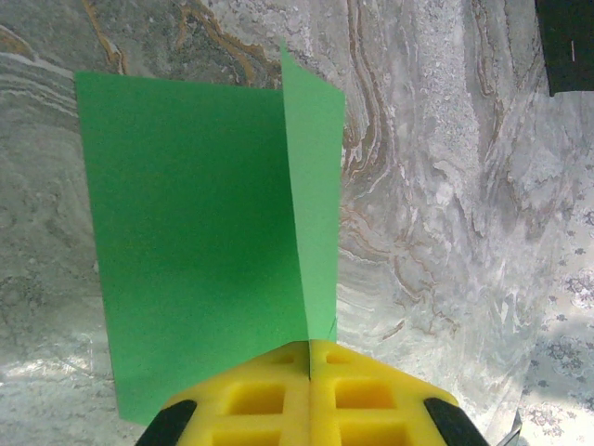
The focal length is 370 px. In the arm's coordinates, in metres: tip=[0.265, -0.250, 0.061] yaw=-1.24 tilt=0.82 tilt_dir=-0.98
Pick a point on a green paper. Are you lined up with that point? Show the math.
Green paper: pixel (209, 283)
Where the gripper would land if lowered vertically: (226, 312)
Offset right in the picture: about -0.004 m
Offset up in the picture: about 0.011 m
Picture right, in the arm's axes = (cos(yaw), sin(yaw)) = (cos(-1.24), sin(-1.24)) = (0.325, -0.946)
Picture up, in the arm's axes = (-sin(yaw), cos(yaw)) = (0.946, 0.325)
Move = offset right * picture right + offset up * picture up = -0.004 * (0.325, -0.946) + 0.011 * (0.946, 0.325) = (0.009, 0.007) m
Target = tip + move = (0.265, -0.250) + (0.009, 0.007) = (0.274, -0.243) m
Distance to move = sqrt(0.009^2 + 0.007^2) = 0.011 m
Lined up (within 0.02 m)? 0.011 < 0.02, so yes
